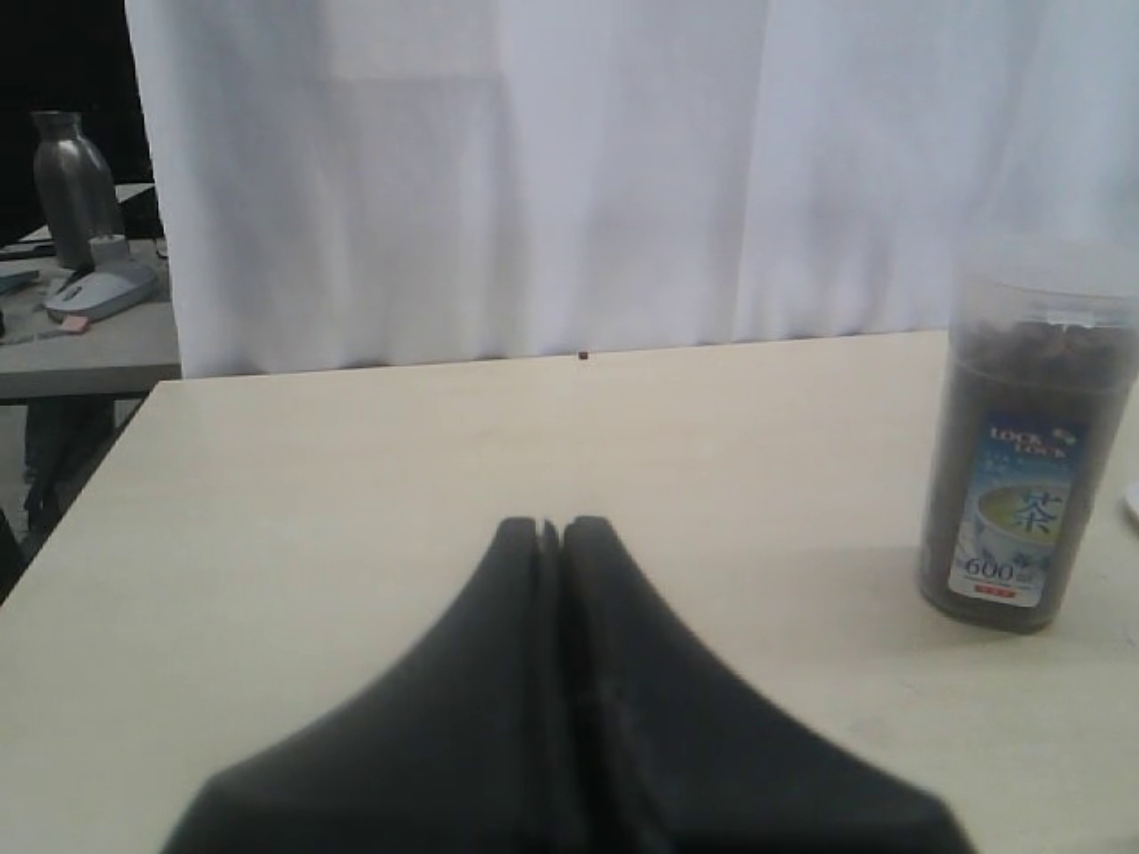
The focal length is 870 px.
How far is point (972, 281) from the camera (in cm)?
36.1
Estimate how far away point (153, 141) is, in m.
0.59
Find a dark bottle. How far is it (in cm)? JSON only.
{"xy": [77, 178], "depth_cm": 93.6}
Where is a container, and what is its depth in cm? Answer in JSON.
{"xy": [1024, 447], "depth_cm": 36.3}
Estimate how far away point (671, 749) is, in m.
0.07
